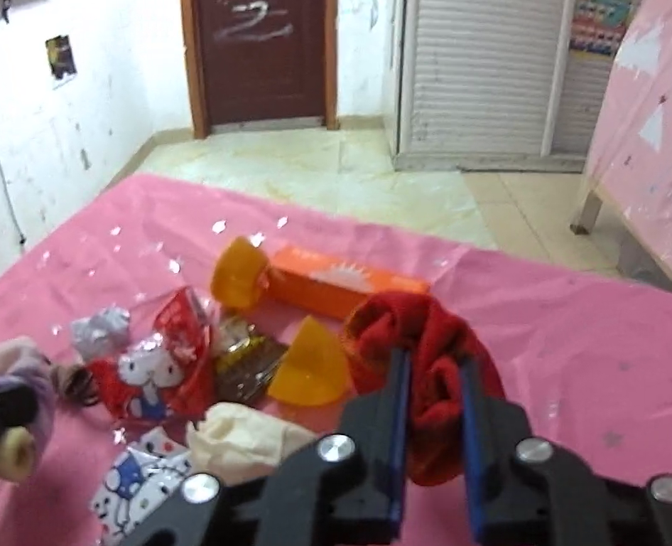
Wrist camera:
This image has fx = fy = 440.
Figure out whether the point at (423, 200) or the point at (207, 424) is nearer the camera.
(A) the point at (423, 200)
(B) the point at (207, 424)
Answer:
(B)
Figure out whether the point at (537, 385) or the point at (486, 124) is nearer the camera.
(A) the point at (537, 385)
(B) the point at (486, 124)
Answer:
(A)
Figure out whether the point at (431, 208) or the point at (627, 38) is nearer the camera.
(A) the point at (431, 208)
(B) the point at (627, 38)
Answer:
(B)
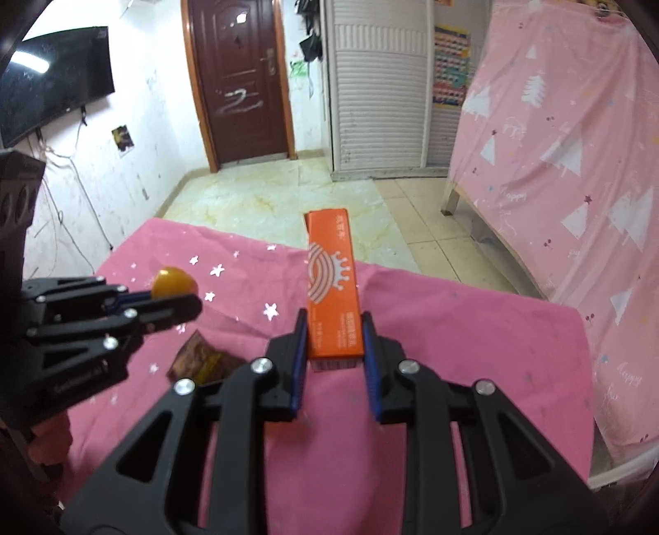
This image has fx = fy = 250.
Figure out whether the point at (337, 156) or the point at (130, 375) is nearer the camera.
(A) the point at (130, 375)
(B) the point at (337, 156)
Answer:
(A)
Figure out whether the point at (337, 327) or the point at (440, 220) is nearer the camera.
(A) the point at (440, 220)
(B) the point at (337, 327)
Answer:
(B)
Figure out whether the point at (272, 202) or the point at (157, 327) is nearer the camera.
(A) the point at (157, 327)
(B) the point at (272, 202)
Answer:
(A)
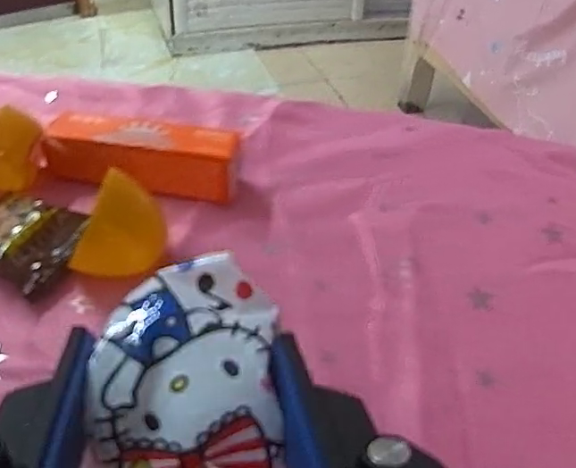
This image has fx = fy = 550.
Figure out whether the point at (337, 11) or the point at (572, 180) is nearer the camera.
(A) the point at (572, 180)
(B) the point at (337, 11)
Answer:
(A)
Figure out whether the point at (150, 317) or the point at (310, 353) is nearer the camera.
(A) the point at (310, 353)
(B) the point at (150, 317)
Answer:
(B)
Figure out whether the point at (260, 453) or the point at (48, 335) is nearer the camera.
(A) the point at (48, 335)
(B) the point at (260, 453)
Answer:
(B)
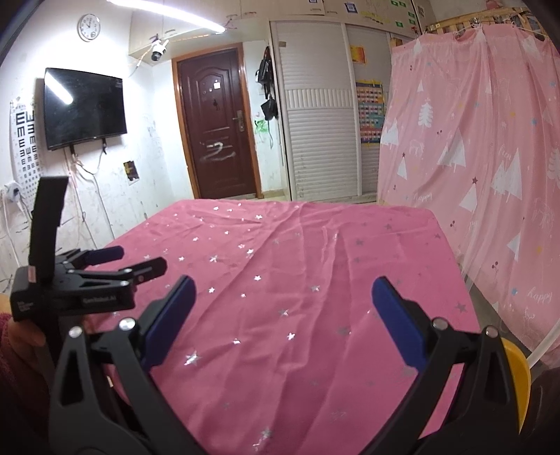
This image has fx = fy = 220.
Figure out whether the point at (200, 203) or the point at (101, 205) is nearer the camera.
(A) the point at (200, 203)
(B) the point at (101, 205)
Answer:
(A)
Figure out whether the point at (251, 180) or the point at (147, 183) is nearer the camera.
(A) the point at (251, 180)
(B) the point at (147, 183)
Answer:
(B)
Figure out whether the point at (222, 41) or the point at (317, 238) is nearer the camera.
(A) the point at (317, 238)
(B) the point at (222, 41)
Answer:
(A)
